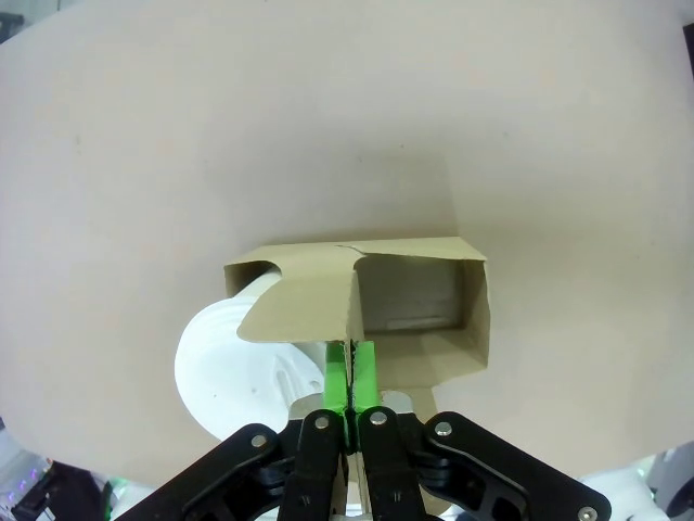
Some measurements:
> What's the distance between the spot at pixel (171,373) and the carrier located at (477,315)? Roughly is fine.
Close to 0.31 metres.
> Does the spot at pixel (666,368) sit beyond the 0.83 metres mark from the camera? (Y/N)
N
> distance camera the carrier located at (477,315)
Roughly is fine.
Approximately 0.32 metres.
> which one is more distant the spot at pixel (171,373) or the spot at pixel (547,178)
The spot at pixel (171,373) is more distant.
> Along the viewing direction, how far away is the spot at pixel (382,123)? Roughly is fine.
It's about 0.32 metres away.
